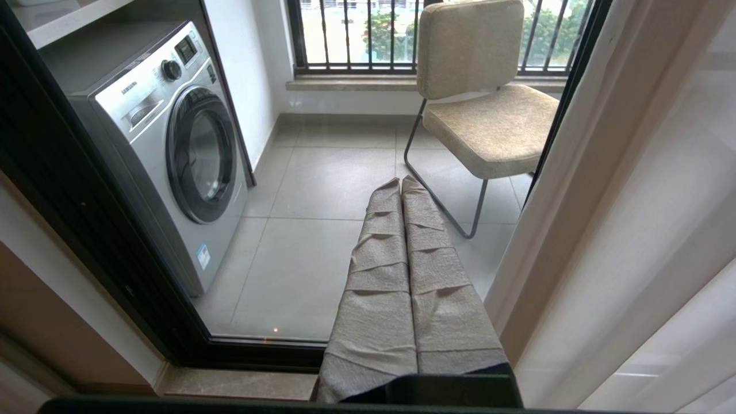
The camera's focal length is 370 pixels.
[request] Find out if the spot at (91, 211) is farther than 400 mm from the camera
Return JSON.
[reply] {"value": true}
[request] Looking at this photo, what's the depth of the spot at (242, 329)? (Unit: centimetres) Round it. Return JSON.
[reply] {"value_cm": 131}
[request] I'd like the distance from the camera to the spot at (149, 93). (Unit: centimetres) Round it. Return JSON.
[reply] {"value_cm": 102}
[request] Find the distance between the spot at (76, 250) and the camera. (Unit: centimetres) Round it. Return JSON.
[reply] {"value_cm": 80}
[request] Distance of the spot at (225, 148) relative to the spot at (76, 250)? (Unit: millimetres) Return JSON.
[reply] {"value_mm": 724}
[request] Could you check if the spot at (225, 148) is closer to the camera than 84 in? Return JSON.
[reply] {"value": true}
